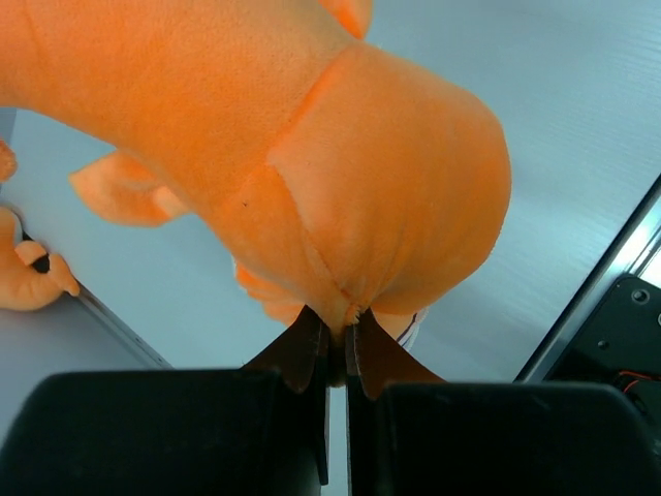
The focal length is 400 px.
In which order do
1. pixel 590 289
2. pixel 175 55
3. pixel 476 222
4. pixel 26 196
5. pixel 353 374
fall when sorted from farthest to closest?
pixel 26 196
pixel 590 289
pixel 476 222
pixel 175 55
pixel 353 374

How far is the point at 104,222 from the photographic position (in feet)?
1.632

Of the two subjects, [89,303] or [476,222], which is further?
[89,303]

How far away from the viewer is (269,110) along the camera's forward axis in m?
0.098

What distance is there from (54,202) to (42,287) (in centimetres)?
11.5

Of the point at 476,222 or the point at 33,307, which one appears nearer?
the point at 476,222

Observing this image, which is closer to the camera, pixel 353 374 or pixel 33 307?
pixel 353 374

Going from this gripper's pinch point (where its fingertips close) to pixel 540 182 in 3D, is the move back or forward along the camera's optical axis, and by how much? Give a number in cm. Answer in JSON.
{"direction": "forward", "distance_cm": 13.8}

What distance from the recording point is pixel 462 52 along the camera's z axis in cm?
30.1

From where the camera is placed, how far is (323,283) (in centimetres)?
10.4

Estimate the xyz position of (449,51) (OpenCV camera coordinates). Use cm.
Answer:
(8.7, -15.0, 30.5)

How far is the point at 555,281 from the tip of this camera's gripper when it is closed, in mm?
210

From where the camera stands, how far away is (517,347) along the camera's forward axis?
0.304 metres

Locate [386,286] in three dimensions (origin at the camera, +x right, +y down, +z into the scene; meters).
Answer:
(0.014, 0.011, 0.112)

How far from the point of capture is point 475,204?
0.120 meters

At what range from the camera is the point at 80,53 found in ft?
0.314

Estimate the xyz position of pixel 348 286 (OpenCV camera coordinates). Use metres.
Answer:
(0.003, 0.010, 0.104)

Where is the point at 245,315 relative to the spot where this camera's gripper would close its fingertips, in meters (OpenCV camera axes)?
(-0.094, 0.050, 0.265)

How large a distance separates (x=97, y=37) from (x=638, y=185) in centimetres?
30.6

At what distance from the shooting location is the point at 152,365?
499 millimetres

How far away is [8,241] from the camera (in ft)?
1.790

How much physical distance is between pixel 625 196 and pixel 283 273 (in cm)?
26.4

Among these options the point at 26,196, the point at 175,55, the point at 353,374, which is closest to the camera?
the point at 353,374

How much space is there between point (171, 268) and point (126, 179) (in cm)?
34.3

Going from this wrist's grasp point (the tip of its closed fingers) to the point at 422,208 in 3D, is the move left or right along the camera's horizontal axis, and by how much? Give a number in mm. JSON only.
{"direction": "right", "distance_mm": 22}

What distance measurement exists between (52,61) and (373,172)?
8.3 centimetres

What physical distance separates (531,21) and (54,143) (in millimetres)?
566
